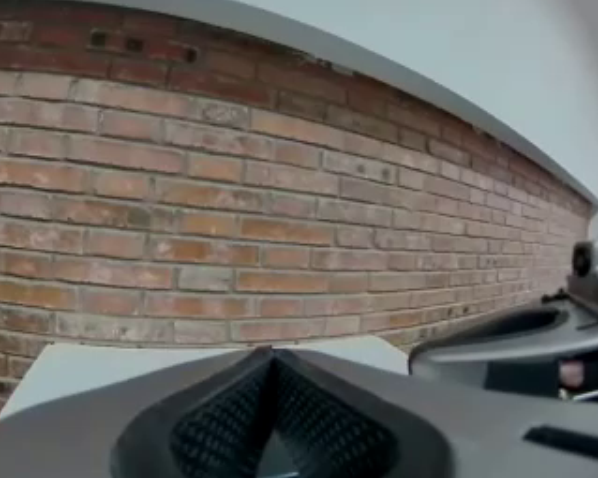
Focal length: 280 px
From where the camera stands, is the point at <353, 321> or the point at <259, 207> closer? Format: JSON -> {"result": "point at <259, 207>"}
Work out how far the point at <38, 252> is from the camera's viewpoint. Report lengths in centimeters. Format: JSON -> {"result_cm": 41.4}
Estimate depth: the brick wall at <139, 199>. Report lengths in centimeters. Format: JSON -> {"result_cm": 48.9}
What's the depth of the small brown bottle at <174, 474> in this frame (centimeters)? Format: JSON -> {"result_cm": null}
